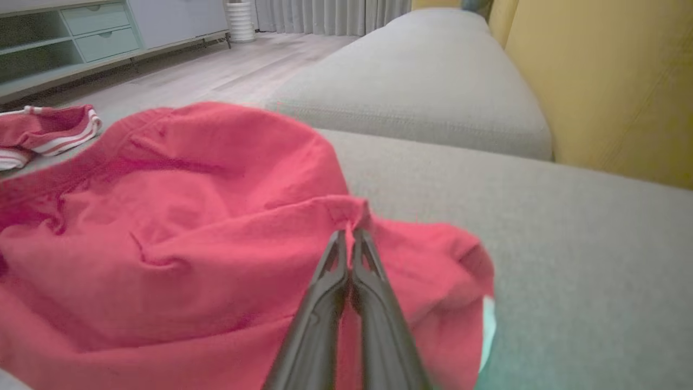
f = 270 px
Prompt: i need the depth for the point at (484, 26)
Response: approximately 132.6 cm

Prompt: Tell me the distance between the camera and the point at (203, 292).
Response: approximately 11.3 cm

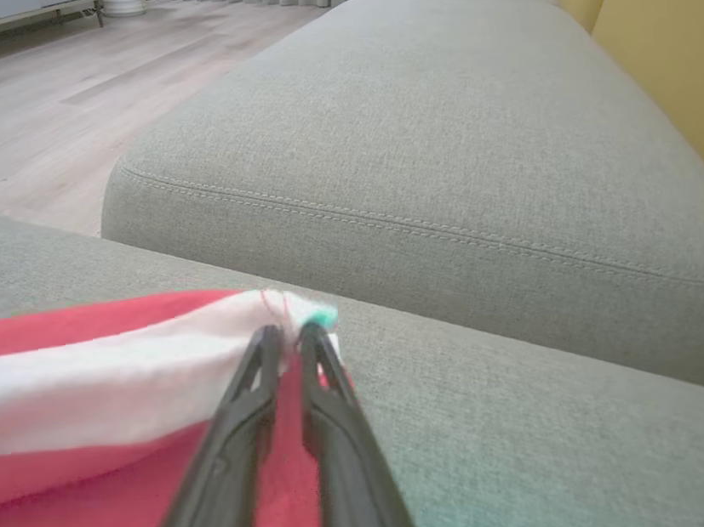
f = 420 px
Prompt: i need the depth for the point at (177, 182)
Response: approximately 34.3 cm

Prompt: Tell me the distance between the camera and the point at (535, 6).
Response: approximately 100.9 cm

